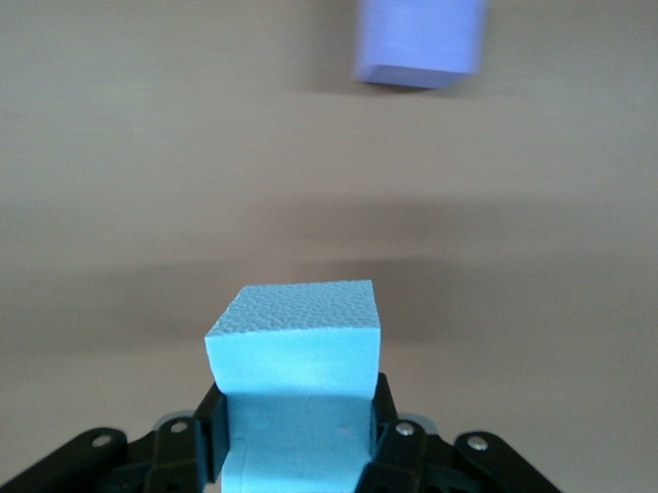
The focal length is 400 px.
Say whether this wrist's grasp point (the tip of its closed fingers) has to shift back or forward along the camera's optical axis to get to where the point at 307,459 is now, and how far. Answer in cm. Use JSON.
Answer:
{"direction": "back", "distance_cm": 3.0}

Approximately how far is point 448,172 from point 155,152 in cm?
21.8

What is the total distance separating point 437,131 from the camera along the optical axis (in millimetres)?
298

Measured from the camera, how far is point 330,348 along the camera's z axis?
128 millimetres

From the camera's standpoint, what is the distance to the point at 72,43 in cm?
26.5

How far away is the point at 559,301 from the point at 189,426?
0.327m

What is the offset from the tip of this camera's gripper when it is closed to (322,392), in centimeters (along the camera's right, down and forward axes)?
(0.8, -1.2, -3.3)

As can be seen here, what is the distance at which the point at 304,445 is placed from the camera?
0.134 meters

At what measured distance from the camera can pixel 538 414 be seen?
36.4 centimetres

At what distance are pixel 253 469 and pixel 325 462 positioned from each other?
25 millimetres

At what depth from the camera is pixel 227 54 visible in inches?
10.81

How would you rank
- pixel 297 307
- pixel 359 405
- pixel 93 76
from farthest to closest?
pixel 93 76
pixel 297 307
pixel 359 405

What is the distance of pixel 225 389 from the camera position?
0.136 metres

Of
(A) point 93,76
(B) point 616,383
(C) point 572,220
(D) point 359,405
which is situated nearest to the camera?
(D) point 359,405

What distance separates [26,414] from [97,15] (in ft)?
1.027

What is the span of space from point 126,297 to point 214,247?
0.080 m

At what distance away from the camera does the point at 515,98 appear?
0.297m

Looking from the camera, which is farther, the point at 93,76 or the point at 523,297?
the point at 523,297

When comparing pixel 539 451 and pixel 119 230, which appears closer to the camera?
pixel 119 230

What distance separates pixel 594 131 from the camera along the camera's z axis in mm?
308

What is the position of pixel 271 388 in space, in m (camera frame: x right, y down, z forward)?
(-0.020, 0.047, 0.131)

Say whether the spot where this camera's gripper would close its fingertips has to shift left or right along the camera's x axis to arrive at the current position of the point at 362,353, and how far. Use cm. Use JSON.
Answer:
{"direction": "right", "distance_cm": 2.1}

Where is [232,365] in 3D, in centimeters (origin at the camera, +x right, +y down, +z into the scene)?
(-3.2, 3.8, 13.0)

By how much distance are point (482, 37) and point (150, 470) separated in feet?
1.050

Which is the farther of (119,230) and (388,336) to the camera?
(388,336)

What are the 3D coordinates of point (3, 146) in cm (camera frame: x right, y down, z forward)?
(-23.0, -7.1, 27.6)

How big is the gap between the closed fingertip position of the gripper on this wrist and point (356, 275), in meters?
0.163
